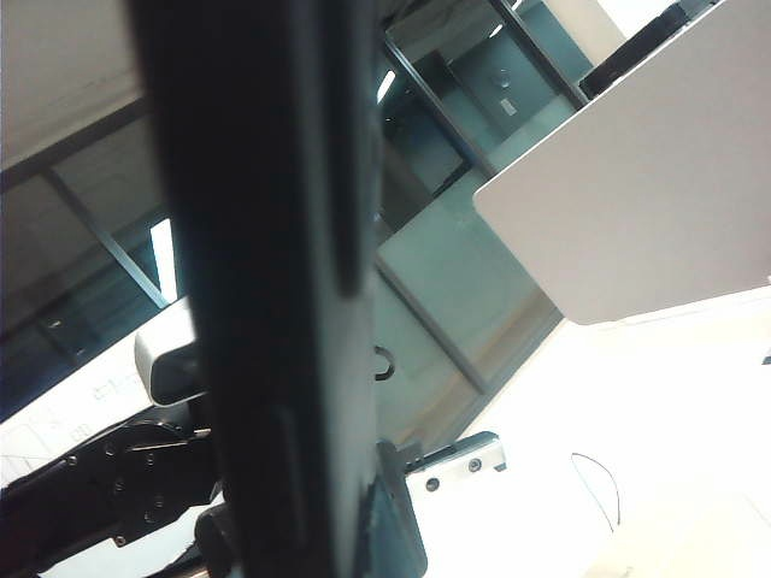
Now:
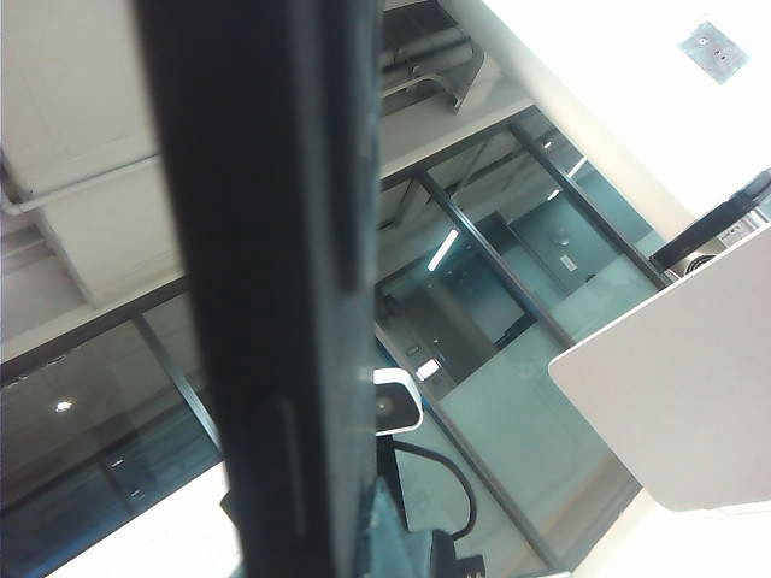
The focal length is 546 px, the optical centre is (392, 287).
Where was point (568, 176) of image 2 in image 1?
[511, 8]
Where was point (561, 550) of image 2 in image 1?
[489, 375]
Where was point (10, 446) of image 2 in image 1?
out of view
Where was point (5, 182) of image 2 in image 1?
out of view
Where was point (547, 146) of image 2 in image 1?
out of view
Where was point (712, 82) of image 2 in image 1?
out of view
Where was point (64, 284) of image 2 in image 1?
out of view
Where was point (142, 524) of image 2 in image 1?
[87, 377]
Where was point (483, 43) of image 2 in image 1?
out of view
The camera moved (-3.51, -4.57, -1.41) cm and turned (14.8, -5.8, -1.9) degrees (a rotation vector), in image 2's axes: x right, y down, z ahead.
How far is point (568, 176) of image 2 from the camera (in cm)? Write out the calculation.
Match in image 1: (511, 8)
Lens distortion: small
With the camera's turn undone = (511, 8) rotated by (-14.8, 5.8, 1.9) degrees = (564, 168)
Disparity in y = 168 - 176 = -8 px, too small to triangulate
Estimated depth ≈ 387.5 cm
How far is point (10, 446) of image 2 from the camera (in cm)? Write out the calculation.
Match in image 1: out of view, so can't triangulate
Estimated depth ≈ 277.6 cm
